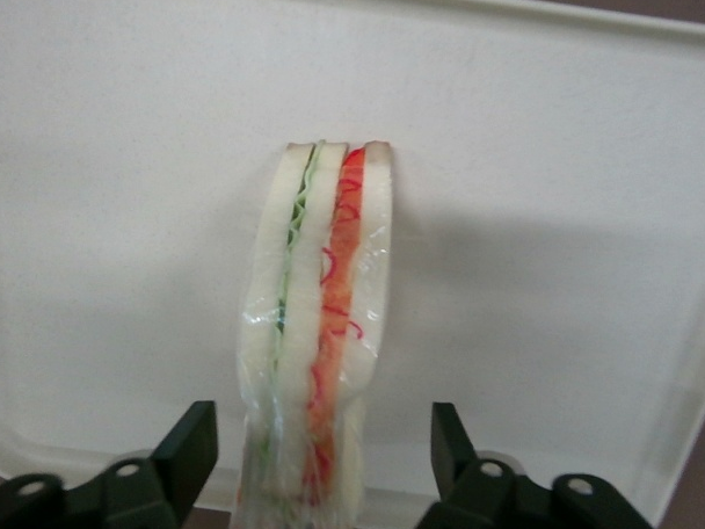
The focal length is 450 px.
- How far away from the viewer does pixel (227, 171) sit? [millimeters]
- Looks like 208mm.
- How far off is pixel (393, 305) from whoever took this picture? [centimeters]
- The depth is 22cm.
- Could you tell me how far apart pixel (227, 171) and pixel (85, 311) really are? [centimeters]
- 11cm or so.
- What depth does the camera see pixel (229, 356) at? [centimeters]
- Pixel (229, 356) sits about 23cm away.
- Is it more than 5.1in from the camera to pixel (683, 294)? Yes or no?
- Yes.
